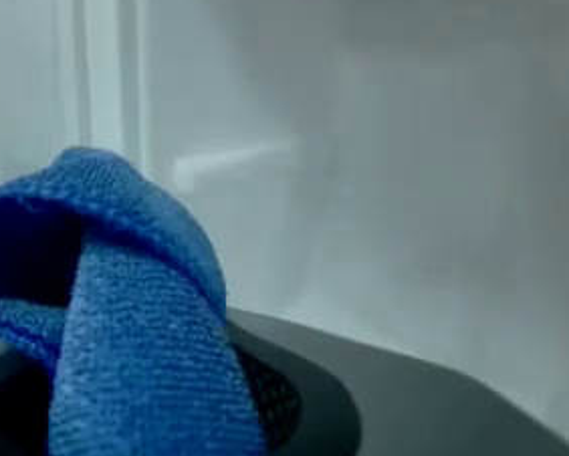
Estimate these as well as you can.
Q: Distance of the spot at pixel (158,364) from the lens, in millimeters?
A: Estimated at 55 mm.
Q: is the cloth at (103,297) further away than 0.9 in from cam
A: yep
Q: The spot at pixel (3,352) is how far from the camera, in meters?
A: It's 0.055 m away.
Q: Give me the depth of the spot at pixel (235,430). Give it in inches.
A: Around 2.3 in.
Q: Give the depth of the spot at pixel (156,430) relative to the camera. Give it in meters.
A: It's roughly 0.049 m from the lens.
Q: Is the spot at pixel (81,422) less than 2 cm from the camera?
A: nope
